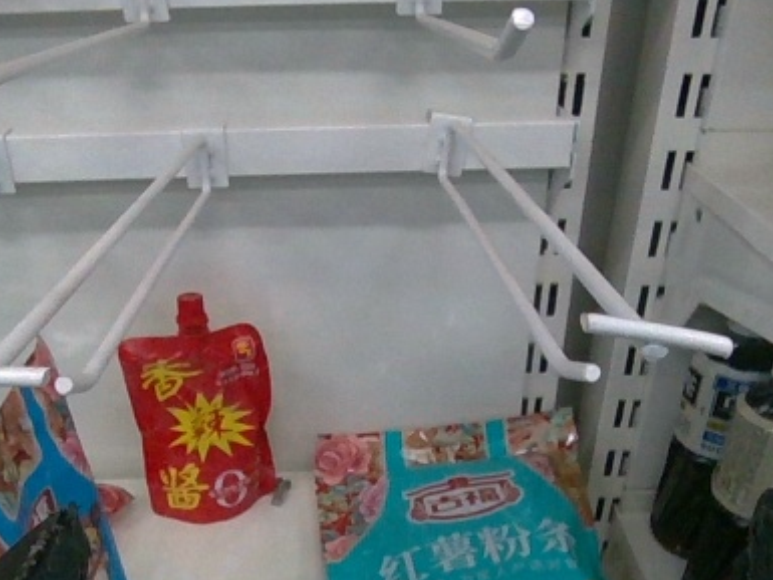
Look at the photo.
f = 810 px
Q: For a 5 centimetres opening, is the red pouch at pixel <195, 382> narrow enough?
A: No.
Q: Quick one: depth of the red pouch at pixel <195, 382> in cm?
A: 54.6 centimetres.
